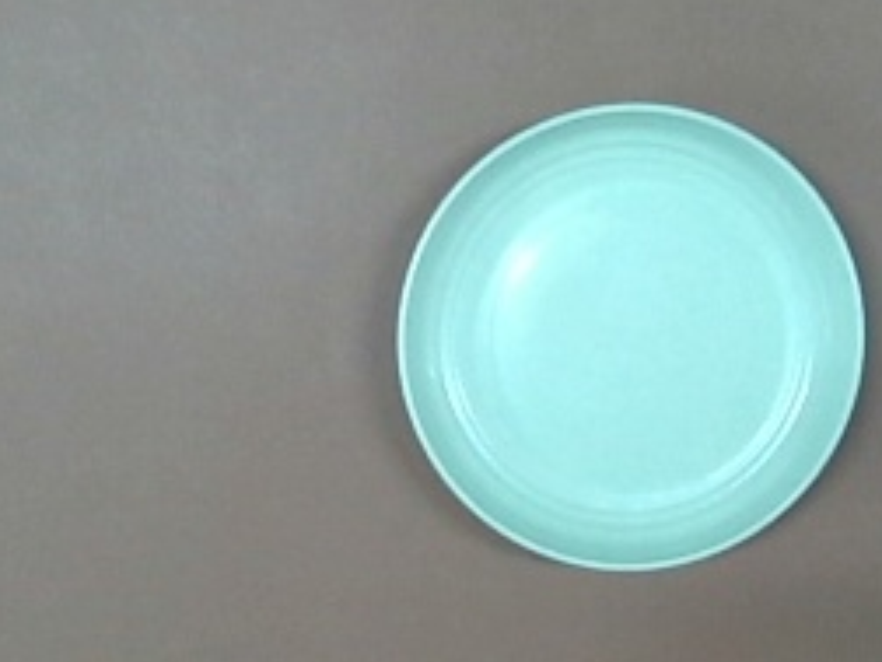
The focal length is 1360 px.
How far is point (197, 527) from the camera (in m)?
0.635
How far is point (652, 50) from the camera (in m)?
0.585
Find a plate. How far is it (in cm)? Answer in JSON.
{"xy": [635, 299], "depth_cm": 59.9}
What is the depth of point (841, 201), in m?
0.593
